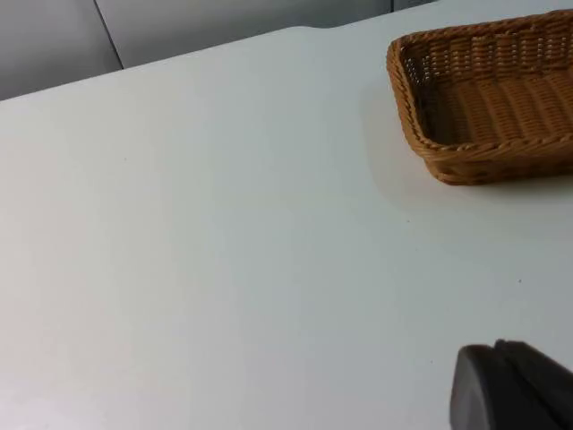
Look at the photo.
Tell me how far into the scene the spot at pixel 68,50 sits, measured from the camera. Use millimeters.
780 mm
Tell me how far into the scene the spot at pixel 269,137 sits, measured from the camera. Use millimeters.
617 mm
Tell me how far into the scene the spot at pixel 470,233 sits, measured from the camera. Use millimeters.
496 mm
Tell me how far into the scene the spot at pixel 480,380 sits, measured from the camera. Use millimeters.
103 mm
